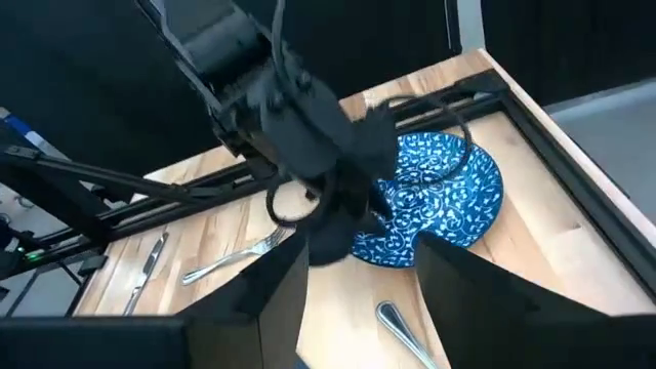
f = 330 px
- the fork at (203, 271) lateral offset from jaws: 20 cm left.
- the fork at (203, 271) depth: 49 cm.
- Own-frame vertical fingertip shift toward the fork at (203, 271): Down.
